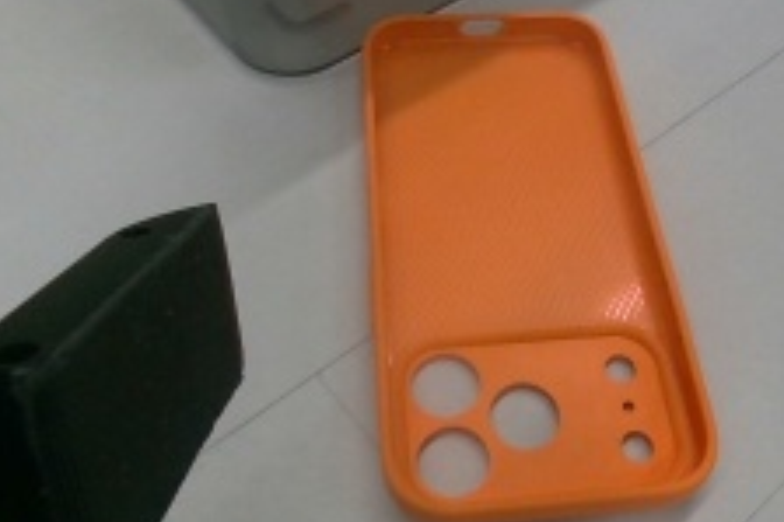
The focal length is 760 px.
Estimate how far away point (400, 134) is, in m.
0.22
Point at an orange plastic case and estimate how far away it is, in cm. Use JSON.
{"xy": [523, 278], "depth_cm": 20.0}
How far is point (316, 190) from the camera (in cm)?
21.0
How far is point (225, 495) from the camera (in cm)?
16.9
